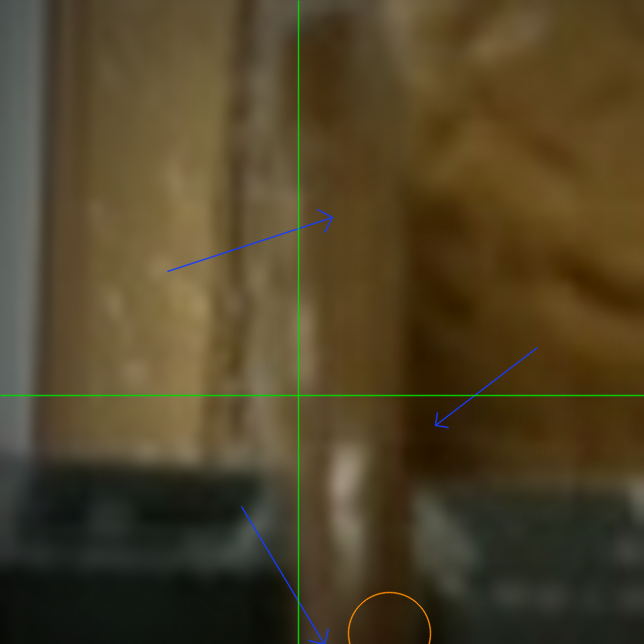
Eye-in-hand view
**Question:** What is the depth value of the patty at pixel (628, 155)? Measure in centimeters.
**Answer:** roughly 9.4 cm

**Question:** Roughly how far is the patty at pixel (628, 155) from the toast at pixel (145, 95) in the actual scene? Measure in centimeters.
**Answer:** roughly 3.8 cm

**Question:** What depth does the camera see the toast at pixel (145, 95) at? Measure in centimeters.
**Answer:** roughly 11.3 cm

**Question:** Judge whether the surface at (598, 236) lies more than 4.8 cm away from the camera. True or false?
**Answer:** true

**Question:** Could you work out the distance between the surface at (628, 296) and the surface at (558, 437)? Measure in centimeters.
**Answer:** roughly 1.0 cm

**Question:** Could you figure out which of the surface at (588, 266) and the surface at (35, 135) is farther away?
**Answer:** the surface at (35, 135)

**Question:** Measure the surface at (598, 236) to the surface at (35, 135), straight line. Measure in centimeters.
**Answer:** roughly 7.2 cm

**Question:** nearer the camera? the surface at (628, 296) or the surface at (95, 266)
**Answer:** the surface at (628, 296)

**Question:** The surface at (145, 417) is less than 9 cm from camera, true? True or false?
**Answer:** false

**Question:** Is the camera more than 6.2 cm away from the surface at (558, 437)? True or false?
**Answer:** true

